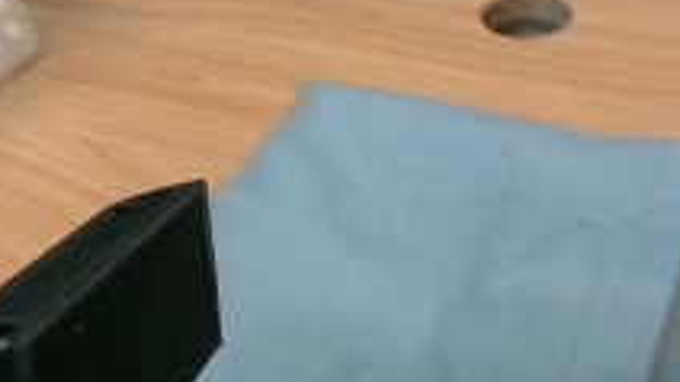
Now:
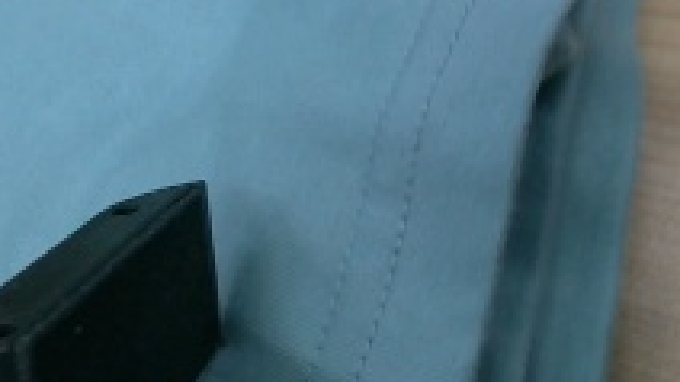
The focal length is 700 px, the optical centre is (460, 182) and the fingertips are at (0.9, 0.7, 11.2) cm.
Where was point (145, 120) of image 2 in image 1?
[378, 370]
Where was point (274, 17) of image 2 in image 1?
[471, 316]
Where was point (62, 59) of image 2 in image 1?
[317, 325]
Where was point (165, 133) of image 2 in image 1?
[394, 379]
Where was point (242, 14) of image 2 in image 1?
[441, 309]
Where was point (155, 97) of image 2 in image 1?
[384, 356]
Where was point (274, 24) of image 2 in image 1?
[469, 319]
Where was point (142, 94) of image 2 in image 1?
[375, 353]
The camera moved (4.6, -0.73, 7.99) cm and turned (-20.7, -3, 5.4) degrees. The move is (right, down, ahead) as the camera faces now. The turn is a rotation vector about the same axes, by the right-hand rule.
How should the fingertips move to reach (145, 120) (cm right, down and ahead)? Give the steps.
In image 1: (378, 370)
Lens distortion: small
Corrected for the turn = (378, 370) rotated by (20.7, 3, -5.4) degrees = (423, 118)
Parallax in x = 423 − 145 = 278 px
Pixels from centre = 423 − 460 = -37 px
Depth = (focal length × move right − pixels from centre × move ahead) / parallax = (700 × 4.6 − (-37) × 7.99) / 278 = (3220 − (-295.63)) / 278 = 3515.63 / 278 = 12.6 cm
Right of the camera = (x − centre x) × depth / focal length = (145 − 460) × 12.6 / 700 = -5.7 cm
Down from the camera = (y − centre y) × depth / focal length = (120 − 182) × 12.6 / 700 = -1.1 cm
From the fingertips = (right, down, depth) − fingertips = (-5.7, -1.1, 12.6) − (0.9, 0.7, 11.2) = (-6.6, -1.8, 1.4) cm
Between the fingers? no
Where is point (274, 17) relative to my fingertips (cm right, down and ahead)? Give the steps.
In image 1: (471, 316)
Lens distortion: small
Corrected for the turn = (471, 316) rotated by (20.7, 3, -5.4) degrees = (509, 57)
Parallax in x = 509 − 274 = 235 px
Pixels from centre = 509 − 460 = 49 px
Depth = (focal length × move right − pixels from centre × move ahead) / parallax = (700 × 4.6 − 49 × 7.99) / 235 = (3220 − 391.51) / 235 = 2828.49 / 235 = 12.0 cm
Right of the camera = (x − centre x) × depth / focal length = (274 − 460) × 12.0 / 700 = -3.2 cm
Down from the camera = (y − centre y) × depth / focal length = (17 − 182) × 12.0 / 700 = -2.8 cm
From the fingertips = (right, down, depth) − fingertips = (-3.2, -2.8, 12.0) − (0.9, 0.7, 11.2) = (-4.1, -3.5, 0.8) cm
Between the fingers? no
